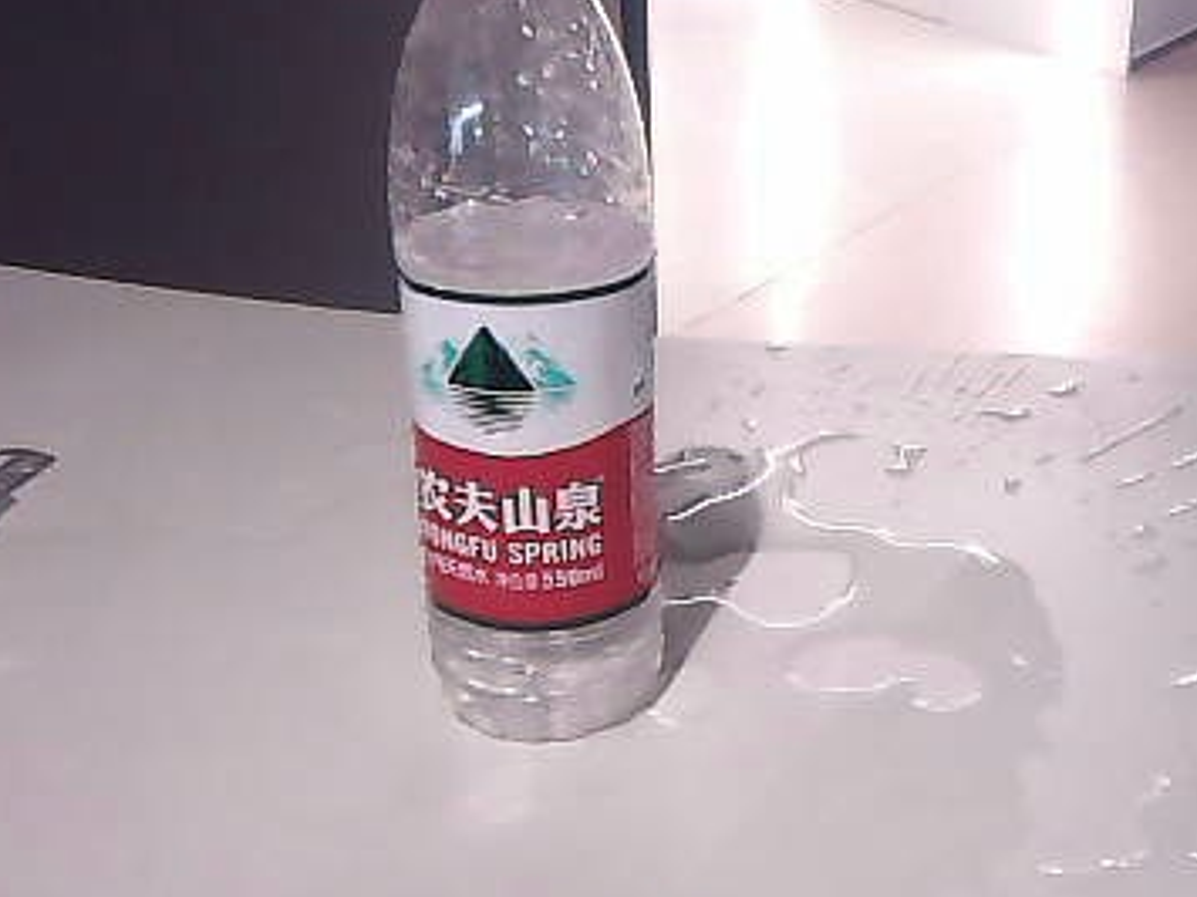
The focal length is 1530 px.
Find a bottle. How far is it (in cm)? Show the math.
Position in the image: (531, 308)
Edges: (404, 298), (655, 275)
Size in pixels = √((655 − 404)² + (298 − 275)²) = 252 px
Physical size ≈ 6.1 cm
Depth = focal length × physical size ÷ size in pixels = 1530 × 6.1 ÷ 252 = 37.0 cm
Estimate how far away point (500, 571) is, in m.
0.390
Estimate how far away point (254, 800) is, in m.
0.390
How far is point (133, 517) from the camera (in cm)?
53.6
